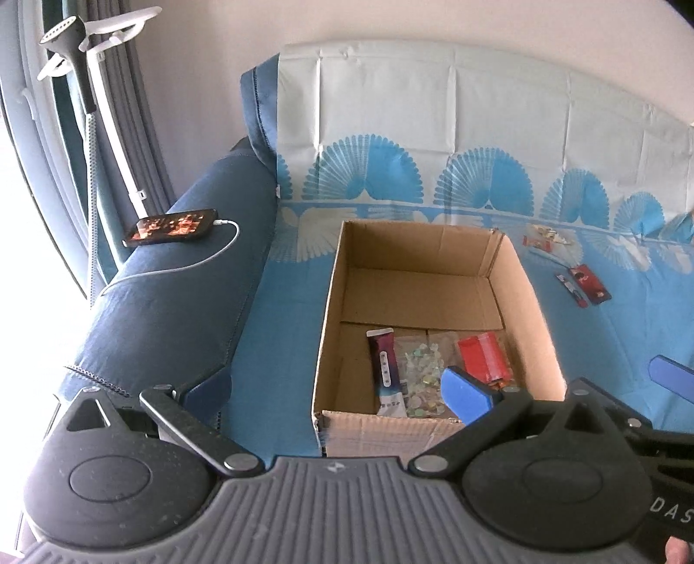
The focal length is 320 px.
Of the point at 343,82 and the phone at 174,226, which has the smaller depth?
The phone at 174,226.

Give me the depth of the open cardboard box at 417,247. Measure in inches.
~21.5 in.

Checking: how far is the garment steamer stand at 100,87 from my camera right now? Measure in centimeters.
~49.1 cm.

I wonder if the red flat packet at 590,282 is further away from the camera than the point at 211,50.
No.

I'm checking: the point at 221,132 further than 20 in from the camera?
Yes.

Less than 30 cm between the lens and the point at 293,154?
No.

